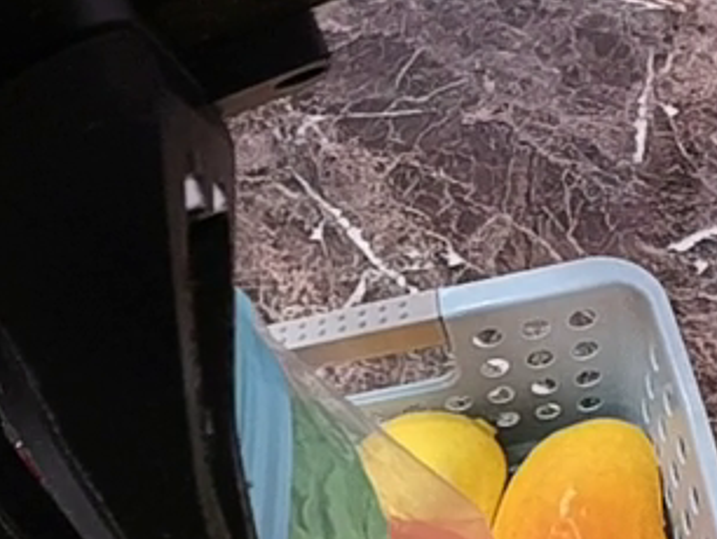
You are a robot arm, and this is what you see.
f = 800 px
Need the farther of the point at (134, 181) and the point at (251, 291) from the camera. point at (251, 291)
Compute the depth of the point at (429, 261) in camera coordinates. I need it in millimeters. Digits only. 360
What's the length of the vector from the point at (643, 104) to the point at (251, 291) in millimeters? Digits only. 218
